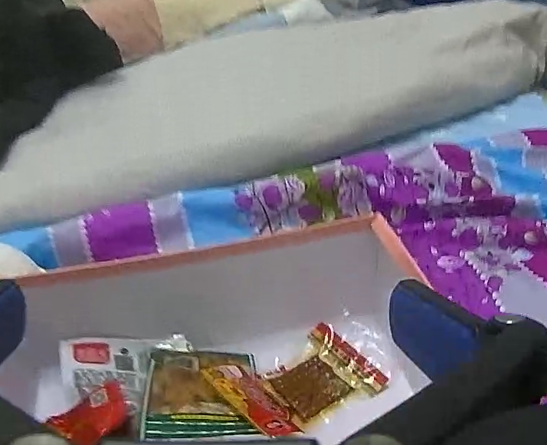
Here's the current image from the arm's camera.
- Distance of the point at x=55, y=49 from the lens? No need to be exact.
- 0.88 meters
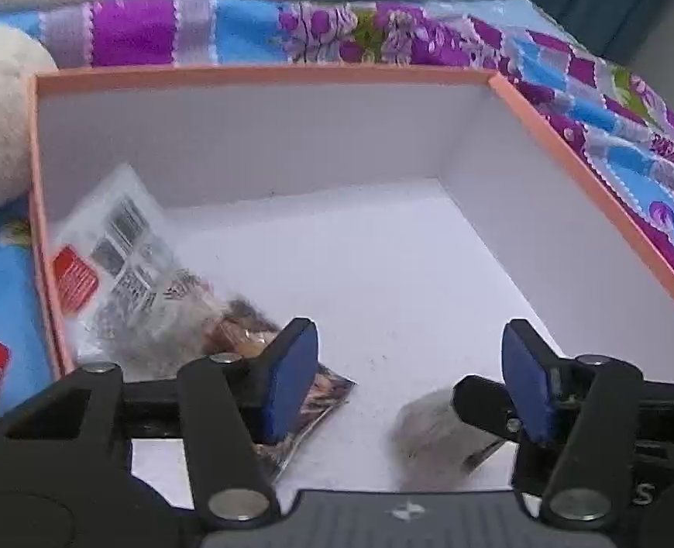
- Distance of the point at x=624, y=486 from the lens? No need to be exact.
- 0.06 meters
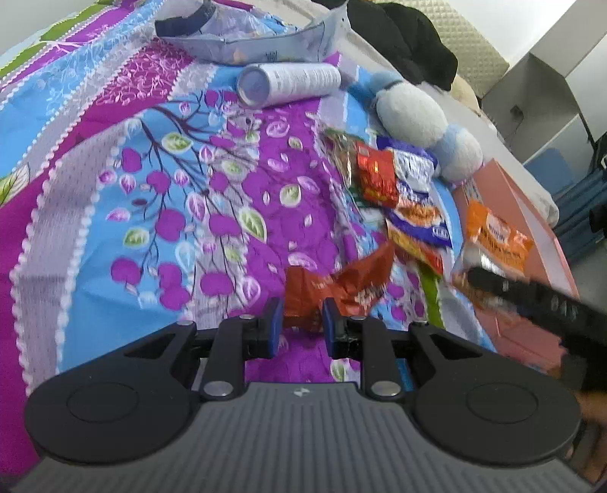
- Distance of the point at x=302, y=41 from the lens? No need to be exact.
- 0.32 meters
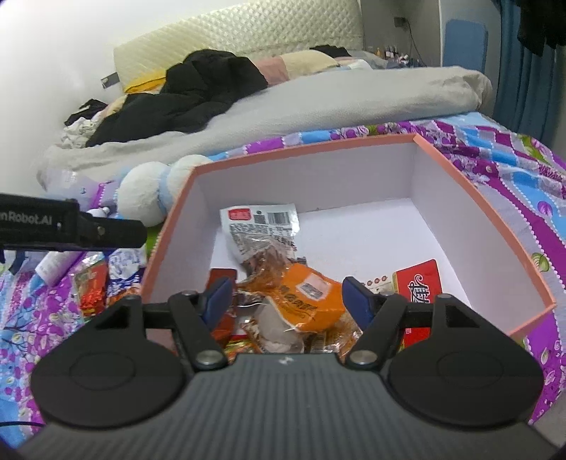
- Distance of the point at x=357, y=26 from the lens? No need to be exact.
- 1.49 meters
